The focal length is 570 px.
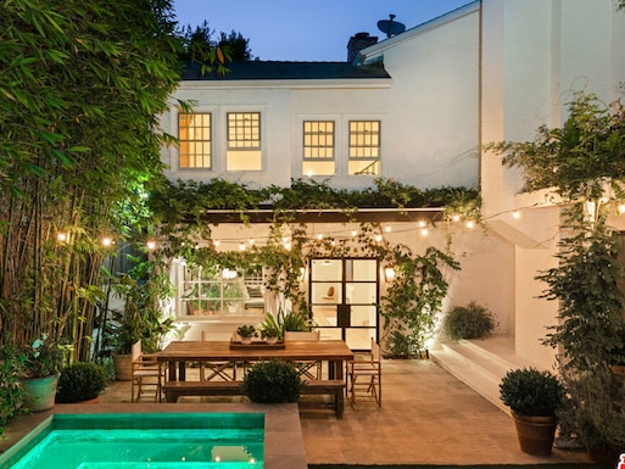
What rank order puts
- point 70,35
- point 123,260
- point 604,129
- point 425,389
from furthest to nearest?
point 123,260
point 425,389
point 604,129
point 70,35

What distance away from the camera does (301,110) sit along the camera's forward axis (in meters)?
10.7

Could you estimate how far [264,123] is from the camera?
1051 centimetres

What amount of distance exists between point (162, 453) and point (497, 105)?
283 inches

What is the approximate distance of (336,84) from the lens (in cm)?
1061

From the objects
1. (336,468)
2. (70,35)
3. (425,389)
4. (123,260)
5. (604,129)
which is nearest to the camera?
(70,35)

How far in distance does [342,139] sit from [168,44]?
16.1 ft

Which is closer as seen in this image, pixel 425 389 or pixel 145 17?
pixel 145 17

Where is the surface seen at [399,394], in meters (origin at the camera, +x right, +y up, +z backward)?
(1.26, -2.33, -8.45)

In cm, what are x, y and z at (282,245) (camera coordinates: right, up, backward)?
(-59, -21, -1096)

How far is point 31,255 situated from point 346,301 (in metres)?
6.75

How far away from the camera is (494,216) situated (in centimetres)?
945

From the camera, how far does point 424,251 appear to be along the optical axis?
11336 mm

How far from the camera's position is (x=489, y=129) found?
31.7ft

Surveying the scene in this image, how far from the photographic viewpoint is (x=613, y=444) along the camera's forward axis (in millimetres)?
5452

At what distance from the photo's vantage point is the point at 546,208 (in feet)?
27.7

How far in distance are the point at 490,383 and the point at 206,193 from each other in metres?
5.58

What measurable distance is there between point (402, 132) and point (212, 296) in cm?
509

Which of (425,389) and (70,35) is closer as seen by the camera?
(70,35)

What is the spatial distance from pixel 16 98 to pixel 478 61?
8.84 metres

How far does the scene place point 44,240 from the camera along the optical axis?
631cm

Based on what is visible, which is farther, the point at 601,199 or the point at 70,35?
the point at 601,199

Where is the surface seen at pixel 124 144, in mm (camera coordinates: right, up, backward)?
(-2065, 992, -6234)
